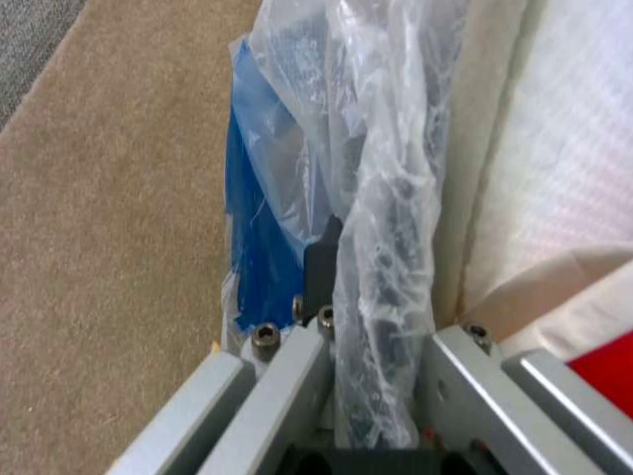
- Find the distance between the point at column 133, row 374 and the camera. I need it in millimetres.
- Approximately 382 mm.
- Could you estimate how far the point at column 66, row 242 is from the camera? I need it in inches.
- It's roughly 15.5 in from the lens.
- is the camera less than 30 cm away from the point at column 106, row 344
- No
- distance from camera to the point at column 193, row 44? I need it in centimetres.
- Its depth is about 47.6 cm.
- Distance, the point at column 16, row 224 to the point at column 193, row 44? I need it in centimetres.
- roughly 28.6 cm
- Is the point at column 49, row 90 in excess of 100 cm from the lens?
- No
